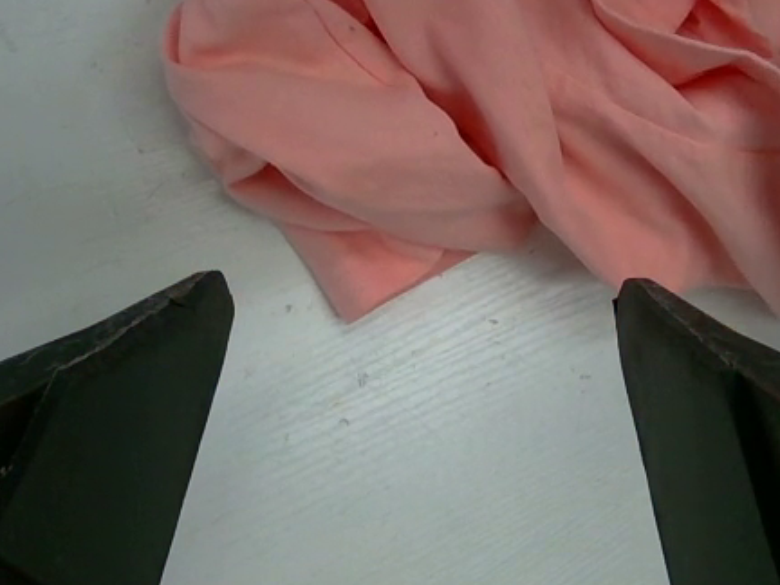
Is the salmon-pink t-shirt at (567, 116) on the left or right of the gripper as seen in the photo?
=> right
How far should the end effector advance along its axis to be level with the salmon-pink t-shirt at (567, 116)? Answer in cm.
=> 13
